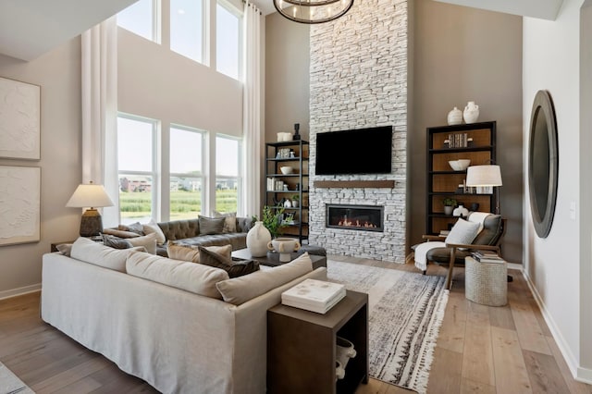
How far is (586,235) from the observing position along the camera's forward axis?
1.97 m

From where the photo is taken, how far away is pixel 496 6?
234cm

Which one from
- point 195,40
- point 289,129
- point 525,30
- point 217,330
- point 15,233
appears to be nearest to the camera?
point 217,330

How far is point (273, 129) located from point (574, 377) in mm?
6469

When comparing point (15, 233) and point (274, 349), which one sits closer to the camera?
point (274, 349)

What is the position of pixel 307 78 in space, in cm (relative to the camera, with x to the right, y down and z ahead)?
(26, -267, 684)

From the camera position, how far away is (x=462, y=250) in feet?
12.7

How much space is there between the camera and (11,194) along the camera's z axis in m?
3.48

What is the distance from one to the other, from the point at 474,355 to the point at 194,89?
18.9ft

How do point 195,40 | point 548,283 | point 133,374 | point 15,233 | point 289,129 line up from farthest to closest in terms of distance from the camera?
point 289,129 > point 195,40 > point 15,233 > point 548,283 > point 133,374

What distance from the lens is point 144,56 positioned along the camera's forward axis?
4.89 metres

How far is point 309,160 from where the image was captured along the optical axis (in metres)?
6.19

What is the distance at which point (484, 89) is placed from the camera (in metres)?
5.07

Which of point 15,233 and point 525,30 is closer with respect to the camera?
point 15,233

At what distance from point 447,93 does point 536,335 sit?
4150 millimetres

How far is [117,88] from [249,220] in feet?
9.69

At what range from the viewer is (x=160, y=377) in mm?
1756

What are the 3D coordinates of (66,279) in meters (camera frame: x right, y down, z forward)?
(-1.84, 0.66, 2.43)

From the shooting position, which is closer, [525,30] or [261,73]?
[525,30]

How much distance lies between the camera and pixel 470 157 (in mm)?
5145

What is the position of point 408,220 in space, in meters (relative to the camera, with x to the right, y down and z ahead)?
(2.02, 0.42, 5.46)

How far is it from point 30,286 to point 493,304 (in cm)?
535

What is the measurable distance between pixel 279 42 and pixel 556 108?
19.9ft
